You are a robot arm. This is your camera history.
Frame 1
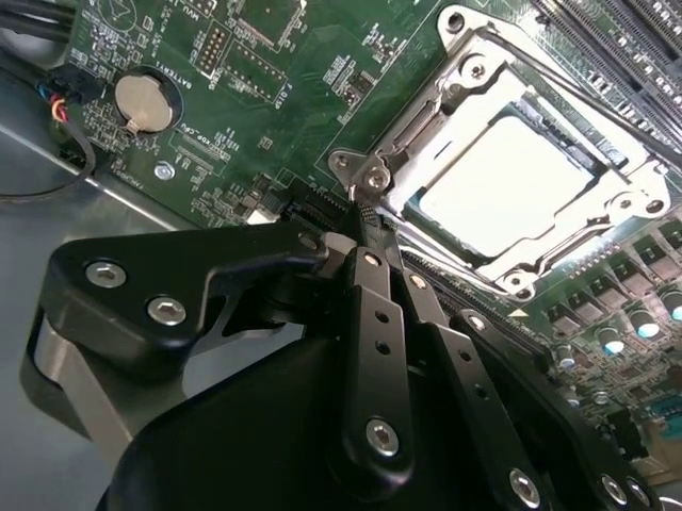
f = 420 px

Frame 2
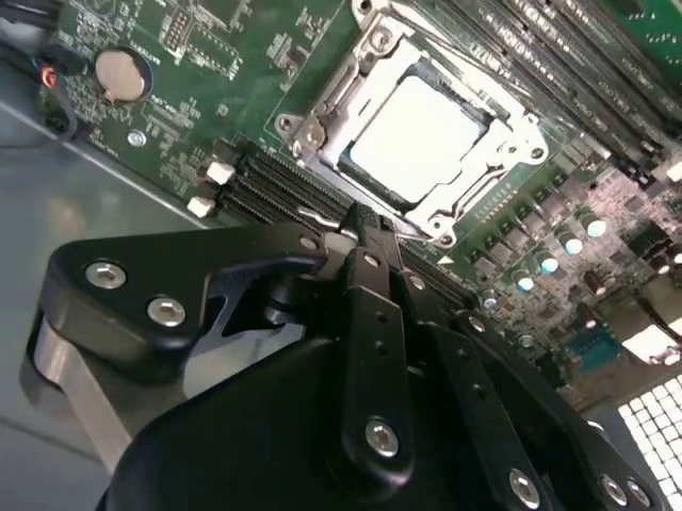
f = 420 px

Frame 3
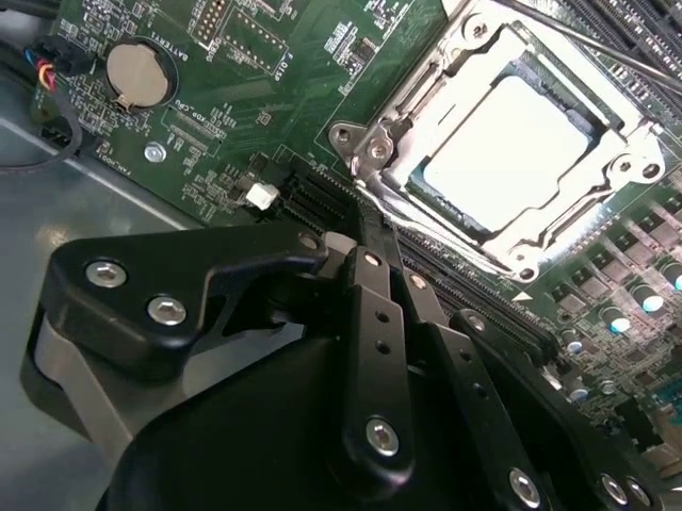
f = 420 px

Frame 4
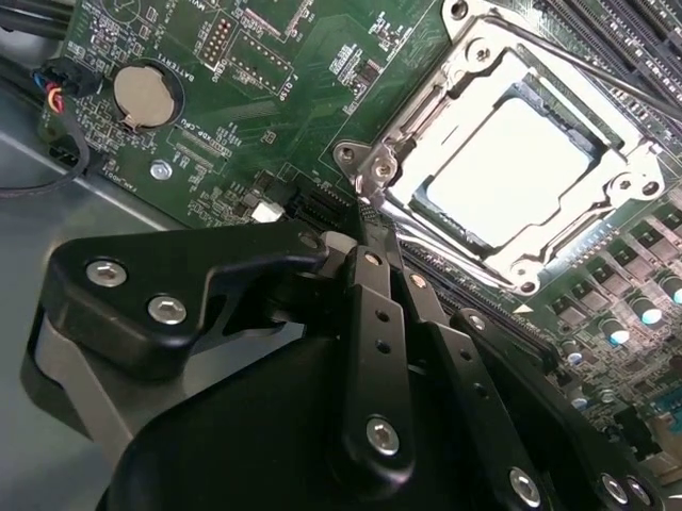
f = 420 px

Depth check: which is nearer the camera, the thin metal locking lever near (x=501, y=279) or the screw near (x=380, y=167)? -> the screw
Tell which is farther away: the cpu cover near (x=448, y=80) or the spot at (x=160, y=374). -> the cpu cover near (x=448, y=80)
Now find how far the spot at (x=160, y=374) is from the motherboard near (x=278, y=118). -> 101 millimeters
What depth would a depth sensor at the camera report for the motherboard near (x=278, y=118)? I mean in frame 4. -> 145 millimeters
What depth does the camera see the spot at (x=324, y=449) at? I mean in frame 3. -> 64 millimeters
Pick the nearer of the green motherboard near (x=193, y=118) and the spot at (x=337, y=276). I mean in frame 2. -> the spot at (x=337, y=276)
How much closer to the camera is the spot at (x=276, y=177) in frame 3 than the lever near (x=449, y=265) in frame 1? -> 30 millimeters
